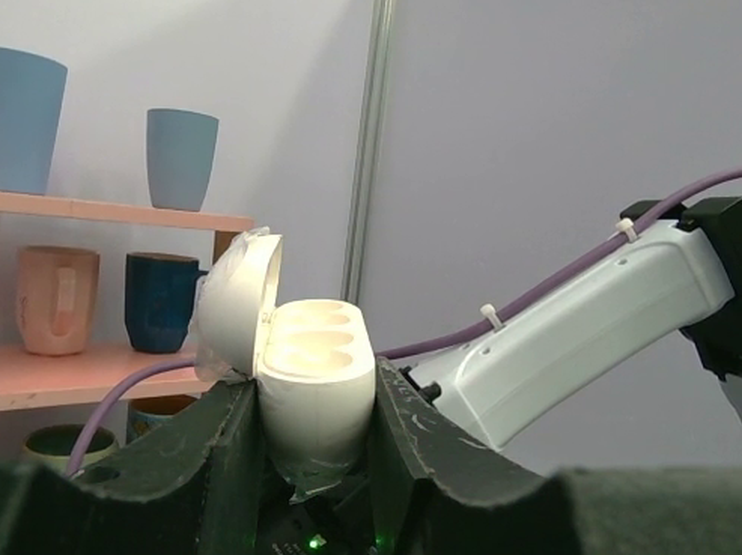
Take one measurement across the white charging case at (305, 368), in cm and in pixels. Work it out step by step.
Physical size ≈ 5.1 cm
Edge pixels: (233, 245), (358, 456)
Size in pixels = √((358 − 233)² + (456 − 245)²) = 245 px
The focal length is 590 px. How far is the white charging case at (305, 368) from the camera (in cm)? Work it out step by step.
Distance from the camera = focal length × physical size ÷ size in pixels = 590 × 5.1 ÷ 245 = 12.3 cm
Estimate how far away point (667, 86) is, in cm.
73.2
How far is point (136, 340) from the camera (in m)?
0.676
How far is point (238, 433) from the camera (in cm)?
9.4
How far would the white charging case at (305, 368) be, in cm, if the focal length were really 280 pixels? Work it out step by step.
Distance from the camera = focal length × physical size ÷ size in pixels = 280 × 5.1 ÷ 245 = 5.8 cm
